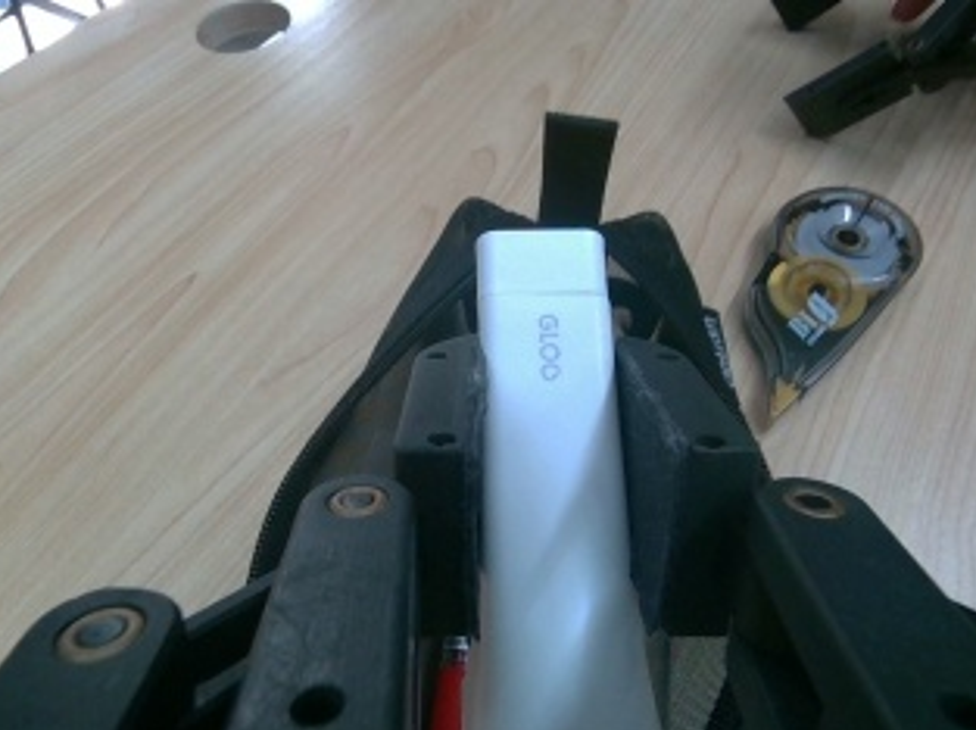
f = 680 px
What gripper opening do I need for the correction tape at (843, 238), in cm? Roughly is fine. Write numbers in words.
Four centimetres.
